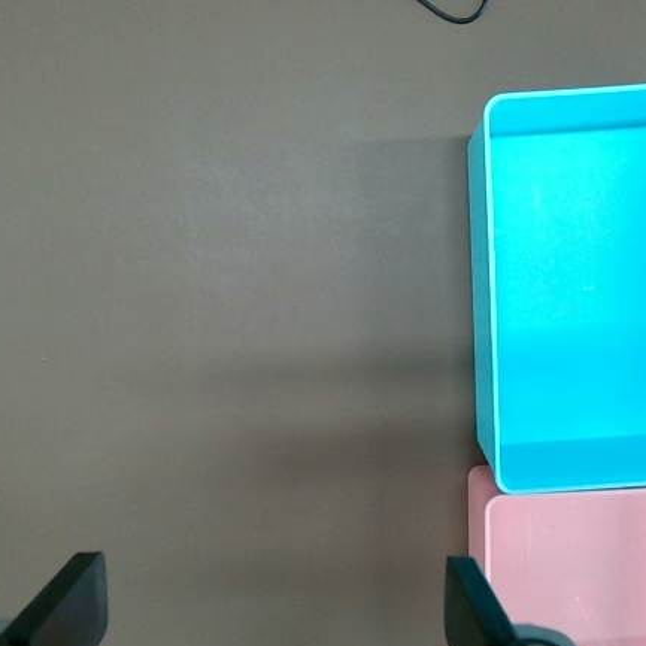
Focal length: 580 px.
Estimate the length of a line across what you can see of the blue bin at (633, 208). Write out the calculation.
Real size ~ 32.0 cm
Edge pixels: (630, 87), (642, 483)
Apparent size = sqrt((642 - 630)**2 + (483 - 87)**2) = 396 px
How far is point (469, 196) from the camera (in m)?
0.542
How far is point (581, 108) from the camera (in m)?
0.456
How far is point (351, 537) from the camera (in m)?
0.600
